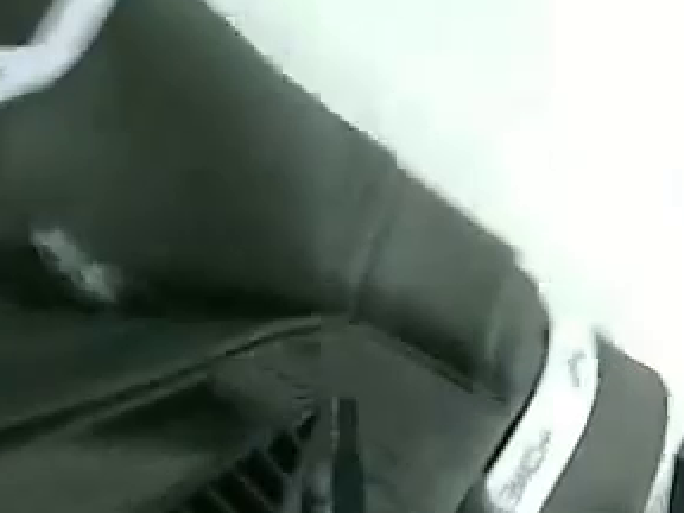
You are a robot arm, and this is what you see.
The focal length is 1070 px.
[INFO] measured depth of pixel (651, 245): 16.9cm.
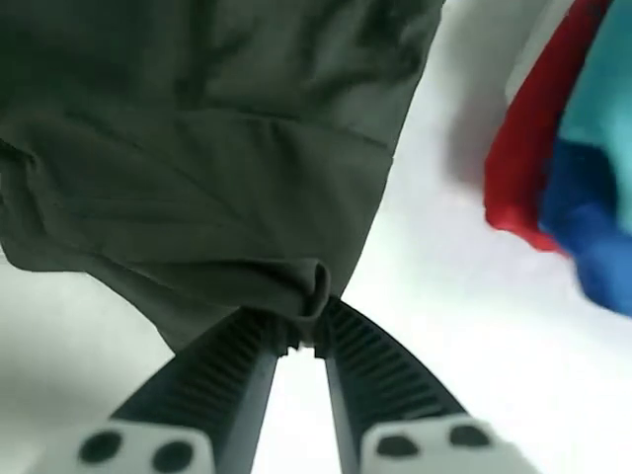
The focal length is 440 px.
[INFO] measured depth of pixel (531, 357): 20.2cm.
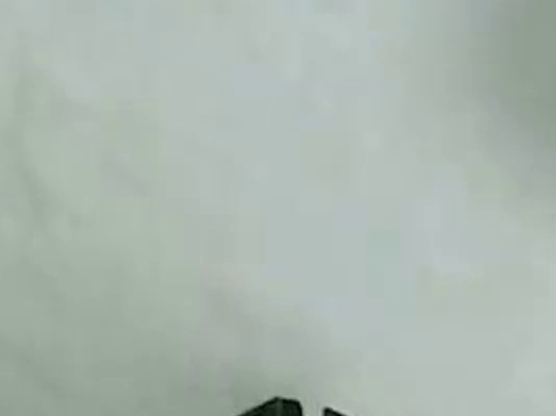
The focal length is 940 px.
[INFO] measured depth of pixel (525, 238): 14.0cm.
